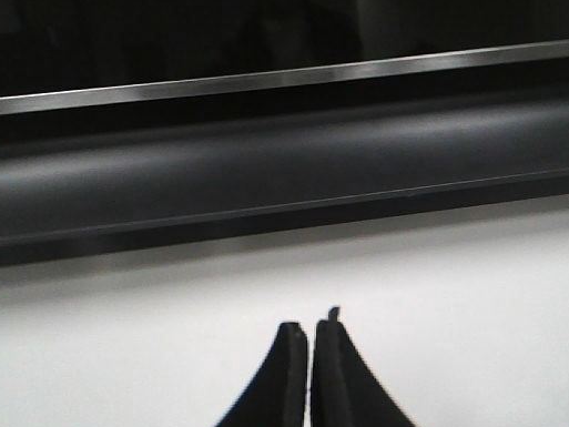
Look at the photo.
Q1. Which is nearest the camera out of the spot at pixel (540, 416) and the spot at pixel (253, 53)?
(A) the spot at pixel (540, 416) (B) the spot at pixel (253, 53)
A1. B

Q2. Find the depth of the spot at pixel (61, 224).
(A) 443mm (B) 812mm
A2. A

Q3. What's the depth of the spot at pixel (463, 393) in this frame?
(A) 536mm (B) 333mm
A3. A

